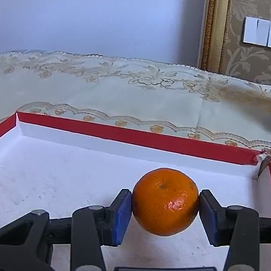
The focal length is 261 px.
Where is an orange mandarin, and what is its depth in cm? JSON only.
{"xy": [164, 200], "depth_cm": 12.9}
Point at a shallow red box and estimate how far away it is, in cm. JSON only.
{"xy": [85, 129], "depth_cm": 29.6}
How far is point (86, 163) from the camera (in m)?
0.280
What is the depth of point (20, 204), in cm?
21.7
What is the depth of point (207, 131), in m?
0.371
